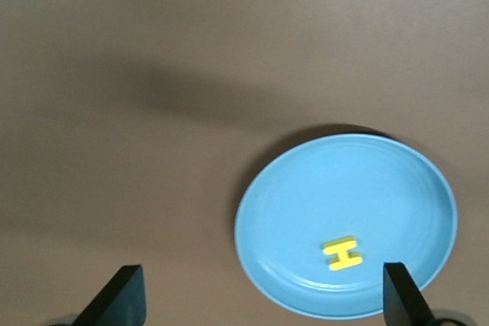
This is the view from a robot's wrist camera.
Horizontally speaking, is the blue plate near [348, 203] right of the tool tip? yes
Robot self-check: advance 50 cm in gripper direction; still short of the blue plate? no
